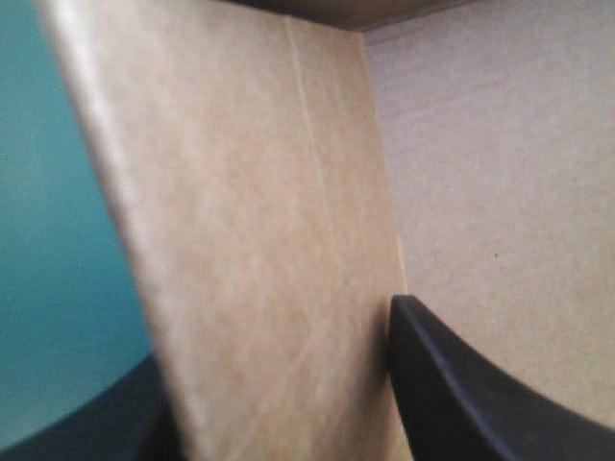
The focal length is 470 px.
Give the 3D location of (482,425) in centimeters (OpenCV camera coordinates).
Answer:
(2.4, 3.0, 6.5)

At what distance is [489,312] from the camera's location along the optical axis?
148mm

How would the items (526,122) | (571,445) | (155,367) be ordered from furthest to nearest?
(526,122) > (155,367) > (571,445)

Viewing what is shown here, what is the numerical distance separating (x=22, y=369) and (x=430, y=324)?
217 mm

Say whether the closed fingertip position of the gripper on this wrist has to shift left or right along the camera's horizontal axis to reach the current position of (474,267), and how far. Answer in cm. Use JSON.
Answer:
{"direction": "right", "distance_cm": 5.1}

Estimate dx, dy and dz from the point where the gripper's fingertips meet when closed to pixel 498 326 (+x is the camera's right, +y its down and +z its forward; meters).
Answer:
(0.058, 0.005, 0.028)

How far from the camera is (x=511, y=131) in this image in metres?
0.139

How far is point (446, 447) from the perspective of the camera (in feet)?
0.259

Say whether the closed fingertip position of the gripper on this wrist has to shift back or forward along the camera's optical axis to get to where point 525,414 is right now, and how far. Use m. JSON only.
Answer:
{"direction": "back", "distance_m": 0.052}

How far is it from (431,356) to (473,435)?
21 millimetres

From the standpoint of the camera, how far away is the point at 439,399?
8.2cm

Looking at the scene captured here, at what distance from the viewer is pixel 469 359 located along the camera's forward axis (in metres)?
0.085

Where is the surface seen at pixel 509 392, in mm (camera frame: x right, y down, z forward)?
(32, 29, 75)

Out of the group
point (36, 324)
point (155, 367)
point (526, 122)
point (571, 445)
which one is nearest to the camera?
point (571, 445)

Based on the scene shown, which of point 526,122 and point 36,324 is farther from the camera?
point 36,324

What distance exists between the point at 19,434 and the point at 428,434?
0.219 m

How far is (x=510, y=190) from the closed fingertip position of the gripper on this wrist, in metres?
0.073

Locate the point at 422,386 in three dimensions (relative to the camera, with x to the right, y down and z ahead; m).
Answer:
(0.023, 0.035, 0.092)

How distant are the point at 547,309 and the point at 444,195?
47 mm

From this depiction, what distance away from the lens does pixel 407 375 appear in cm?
10.2

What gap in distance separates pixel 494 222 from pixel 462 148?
24mm

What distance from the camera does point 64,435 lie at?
6.5 cm

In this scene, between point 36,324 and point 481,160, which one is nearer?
point 481,160

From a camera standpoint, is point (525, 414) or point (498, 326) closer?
point (525, 414)

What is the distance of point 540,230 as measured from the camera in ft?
0.468

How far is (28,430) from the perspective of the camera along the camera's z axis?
227 millimetres

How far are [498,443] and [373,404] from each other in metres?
0.053
